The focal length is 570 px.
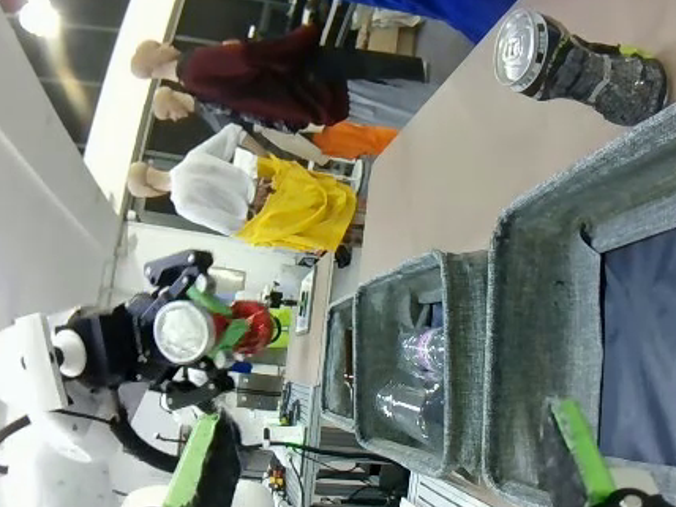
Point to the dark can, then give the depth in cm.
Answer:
[577, 65], 34.9 cm

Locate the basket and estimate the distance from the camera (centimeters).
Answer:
(656, 179), 33.5 centimeters

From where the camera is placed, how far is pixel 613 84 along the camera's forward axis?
1.186 ft

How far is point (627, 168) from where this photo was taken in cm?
32.0

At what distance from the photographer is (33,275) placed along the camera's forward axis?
3.469 m

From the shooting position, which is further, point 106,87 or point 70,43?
point 106,87

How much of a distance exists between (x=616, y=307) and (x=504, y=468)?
0.150 m

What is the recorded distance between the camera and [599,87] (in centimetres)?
36.3

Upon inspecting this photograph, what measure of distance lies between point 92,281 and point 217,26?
2.732 meters

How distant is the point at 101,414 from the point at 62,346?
0.077 meters

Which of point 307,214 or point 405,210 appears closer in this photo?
point 405,210

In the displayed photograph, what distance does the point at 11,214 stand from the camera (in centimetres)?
305.0

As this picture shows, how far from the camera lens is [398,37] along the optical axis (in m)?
3.457

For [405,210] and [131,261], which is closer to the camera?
[405,210]

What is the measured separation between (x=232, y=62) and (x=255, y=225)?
88.9 centimetres

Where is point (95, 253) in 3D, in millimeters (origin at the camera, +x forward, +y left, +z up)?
(4847, 2174, 8)

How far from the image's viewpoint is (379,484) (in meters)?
2.491

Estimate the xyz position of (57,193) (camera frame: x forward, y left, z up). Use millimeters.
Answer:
(3791, 2018, 436)

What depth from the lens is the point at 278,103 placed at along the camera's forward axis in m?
2.198
